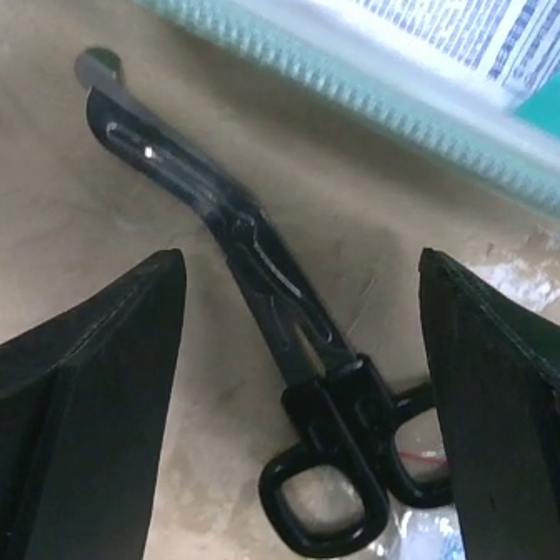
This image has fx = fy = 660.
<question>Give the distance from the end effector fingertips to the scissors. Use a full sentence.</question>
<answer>The scissors sits 4.3 centimetres from the gripper's fingertips.</answer>
